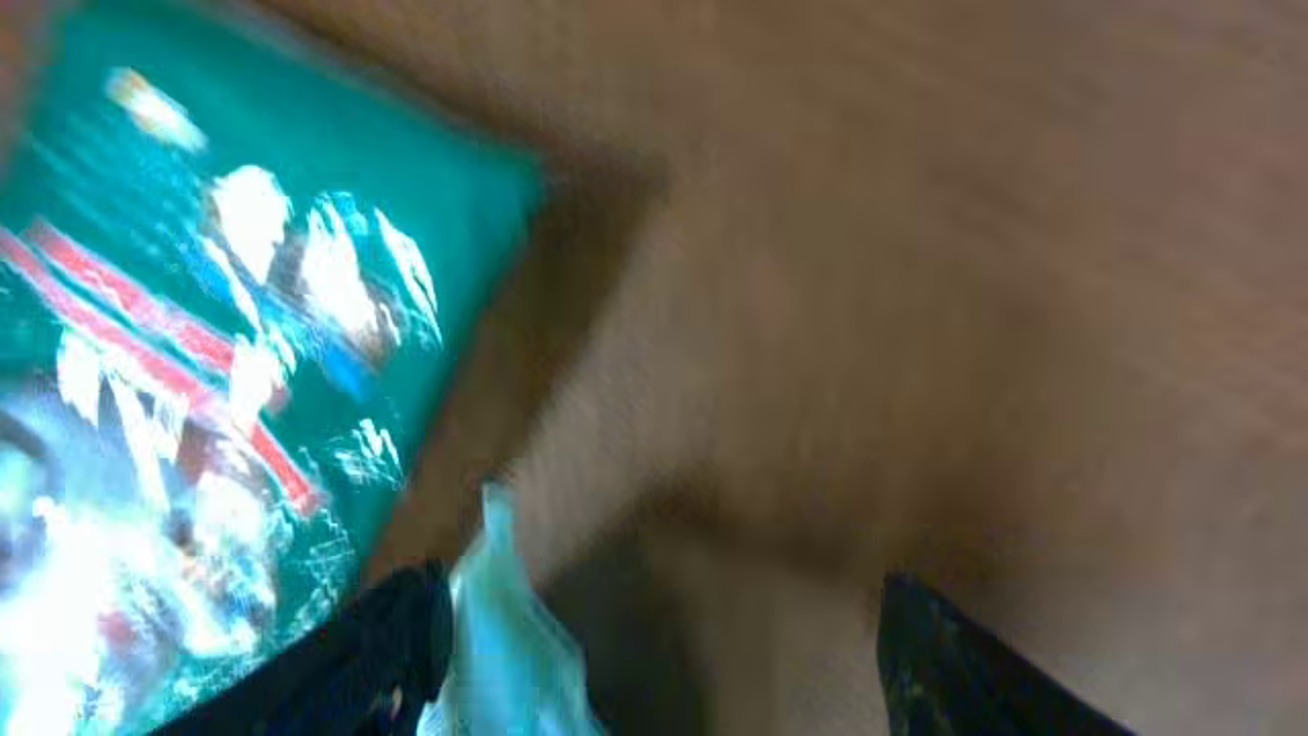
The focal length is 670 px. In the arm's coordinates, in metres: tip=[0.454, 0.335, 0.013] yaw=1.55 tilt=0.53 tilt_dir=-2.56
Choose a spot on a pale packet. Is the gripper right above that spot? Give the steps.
Pale packet: pixel (520, 655)
Spot straight below the gripper: (684, 569)
Error right in the picture ≈ -0.018 m
Error up in the picture ≈ -0.007 m
Picture right, in the arm's axes = (cos(yaw), sin(yaw)) = (cos(1.55), sin(1.55)) = (0.021, 1.000)
Picture up, in the arm's axes = (-sin(yaw), cos(yaw)) = (-1.000, 0.021)
Move = error right × picture right + error up × picture up = -0.018 × (0.021, 1.000) + (-0.007) × (-1.000, 0.021) = (0.007, -0.018) m
Target = tip + move = (0.454, 0.335) + (0.007, -0.018) = (0.461, 0.317) m
Distance to move = √(0.007² + (-0.018)²) = 0.019 m
Lined up (within 0.02 m)? 0.019 < 0.02, so yes
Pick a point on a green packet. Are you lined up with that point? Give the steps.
Green packet: pixel (225, 348)
Spot straight below the gripper: (684, 569)
Error right in the picture ≈ -0.085 m
Error up in the picture ≈ 0.037 m
Picture right, in the arm's axes = (cos(yaw), sin(yaw)) = (cos(1.55), sin(1.55)) = (0.021, 1.000)
Picture up, in the arm's axes = (-sin(yaw), cos(yaw)) = (-1.000, 0.021)
Move = error right × picture right + error up × picture up = -0.085 × (0.021, 1.000) + 0.037 × (-1.000, 0.021) = (-0.039, -0.084) m
Target = tip + move = (0.454, 0.335) + (-0.039, -0.084) = (0.415, 0.251) m
Distance to move = √((-0.039)² + (-0.084)²) = 0.093 m
Lined up (within 0.02 m)? 0.093 ≥ 0.02, so no
